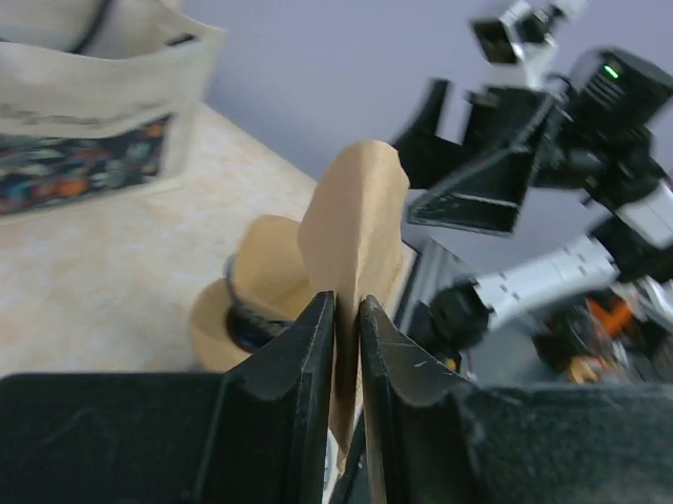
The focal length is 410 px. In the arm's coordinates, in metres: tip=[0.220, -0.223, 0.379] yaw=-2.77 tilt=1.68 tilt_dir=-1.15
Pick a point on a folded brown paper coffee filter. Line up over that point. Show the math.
Folded brown paper coffee filter: pixel (357, 226)
Spot straight below the gripper: (344, 305)
Gap right in the image ≈ -0.008 m, ignoring height (the point only appears right of the landing spot because of the viewpoint)
Gap up in the image ≈ 0.014 m
Image right, in the arm's axes = (cos(yaw), sin(yaw)) = (cos(-2.77), sin(-2.77)) = (-0.932, -0.363)
Image up, in the arm's axes = (-sin(yaw), cos(yaw)) = (0.363, -0.932)
Move = gap right * image right + gap up * image up = -0.008 * (-0.932, -0.363) + 0.014 * (0.363, -0.932) = (0.013, -0.010) m
Target = tip + move = (0.220, -0.223) + (0.013, -0.010) = (0.233, -0.233) m
Distance to move = sqrt(0.013^2 + (-0.010)^2) = 0.016 m
Lined up before the move (within 0.02 m)? 0.016 < 0.02, so yes
